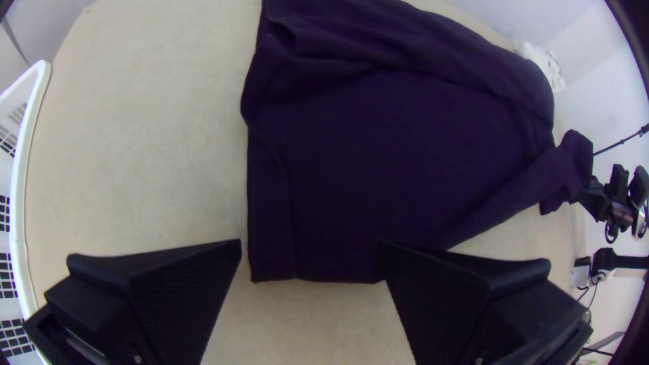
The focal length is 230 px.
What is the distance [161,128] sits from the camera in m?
0.137

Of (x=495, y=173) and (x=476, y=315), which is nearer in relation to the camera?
(x=476, y=315)

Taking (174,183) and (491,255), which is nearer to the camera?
(174,183)

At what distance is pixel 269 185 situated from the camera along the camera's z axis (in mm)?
140

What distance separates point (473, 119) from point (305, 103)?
181 millimetres

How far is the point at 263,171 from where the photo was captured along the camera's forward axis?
142 millimetres

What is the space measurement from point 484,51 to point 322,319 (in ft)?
1.287

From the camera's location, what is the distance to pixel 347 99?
0.517ft

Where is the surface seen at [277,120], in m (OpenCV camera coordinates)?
(-0.020, -0.044, 0.148)

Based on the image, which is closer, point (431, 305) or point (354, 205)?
point (431, 305)

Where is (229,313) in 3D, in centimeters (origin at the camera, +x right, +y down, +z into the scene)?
(-4.8, 7.7, 12.2)

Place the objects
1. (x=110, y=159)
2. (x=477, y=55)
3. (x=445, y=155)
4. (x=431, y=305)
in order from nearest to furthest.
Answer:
1. (x=431, y=305)
2. (x=110, y=159)
3. (x=445, y=155)
4. (x=477, y=55)

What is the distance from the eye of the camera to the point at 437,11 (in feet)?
0.897

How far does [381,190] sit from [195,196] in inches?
4.74

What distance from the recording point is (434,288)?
62mm

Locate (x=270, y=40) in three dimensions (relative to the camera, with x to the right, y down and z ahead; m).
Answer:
(-0.028, -0.107, 0.145)

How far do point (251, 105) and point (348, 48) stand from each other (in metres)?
0.086

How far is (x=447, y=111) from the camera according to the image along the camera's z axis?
0.185 m

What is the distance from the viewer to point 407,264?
0.260 ft

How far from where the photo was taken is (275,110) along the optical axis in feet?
0.489

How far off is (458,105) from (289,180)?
7.53 inches

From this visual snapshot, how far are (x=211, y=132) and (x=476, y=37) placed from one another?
0.379 m

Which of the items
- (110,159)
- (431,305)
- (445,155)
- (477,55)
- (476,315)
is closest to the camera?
(476,315)
